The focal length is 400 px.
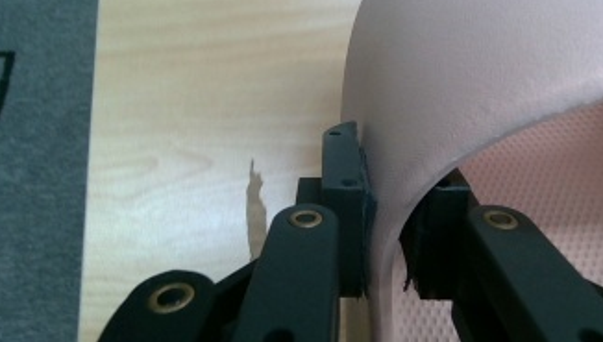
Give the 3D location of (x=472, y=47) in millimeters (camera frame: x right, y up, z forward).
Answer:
(32, 23, 72)

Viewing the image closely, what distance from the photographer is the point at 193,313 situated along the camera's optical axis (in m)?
0.06

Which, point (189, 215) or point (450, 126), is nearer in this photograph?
point (450, 126)

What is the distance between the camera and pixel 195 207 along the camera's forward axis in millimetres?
192

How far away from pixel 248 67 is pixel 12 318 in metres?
0.77

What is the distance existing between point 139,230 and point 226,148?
0.175ft

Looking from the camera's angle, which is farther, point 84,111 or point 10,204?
point 84,111

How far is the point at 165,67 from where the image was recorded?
0.21m

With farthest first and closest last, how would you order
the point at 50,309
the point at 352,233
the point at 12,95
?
1. the point at 12,95
2. the point at 50,309
3. the point at 352,233

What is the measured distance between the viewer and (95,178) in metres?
0.19

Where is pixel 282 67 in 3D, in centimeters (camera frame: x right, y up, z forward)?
(-1.0, 5.7, 21.8)

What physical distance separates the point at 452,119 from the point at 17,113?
988mm

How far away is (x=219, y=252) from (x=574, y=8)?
16.3 centimetres

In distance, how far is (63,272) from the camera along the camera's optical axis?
0.77 meters

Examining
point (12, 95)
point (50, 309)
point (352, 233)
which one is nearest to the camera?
point (352, 233)

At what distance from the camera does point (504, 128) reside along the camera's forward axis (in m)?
0.07

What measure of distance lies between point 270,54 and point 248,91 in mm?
26

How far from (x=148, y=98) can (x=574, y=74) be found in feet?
0.62

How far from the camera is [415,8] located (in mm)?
85

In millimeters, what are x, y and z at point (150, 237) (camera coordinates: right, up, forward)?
(-66, -29, 187)

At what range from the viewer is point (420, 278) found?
86 millimetres

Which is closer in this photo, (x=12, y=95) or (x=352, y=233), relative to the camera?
(x=352, y=233)

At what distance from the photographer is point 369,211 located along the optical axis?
0.09 meters
